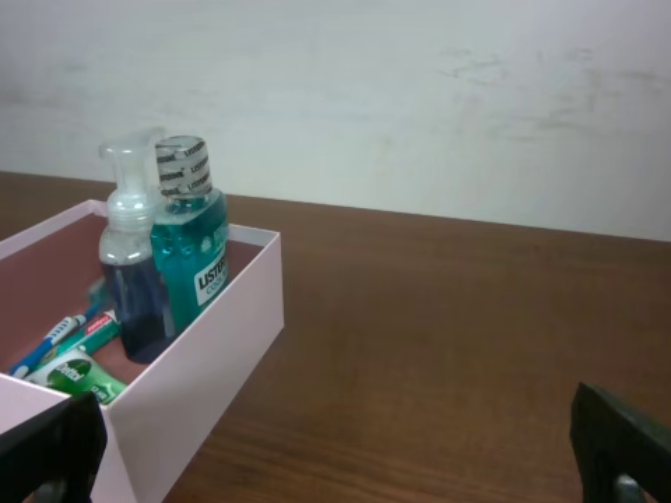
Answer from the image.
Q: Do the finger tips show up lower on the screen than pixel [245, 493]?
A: No.
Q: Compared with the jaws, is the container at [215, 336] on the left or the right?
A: I'd say left.
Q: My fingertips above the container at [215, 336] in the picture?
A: No.
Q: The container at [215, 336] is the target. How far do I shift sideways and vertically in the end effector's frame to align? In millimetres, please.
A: The gripper should go 68mm to the left and 97mm down.
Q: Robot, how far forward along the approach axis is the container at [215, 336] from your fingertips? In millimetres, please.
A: I'd say 166mm.
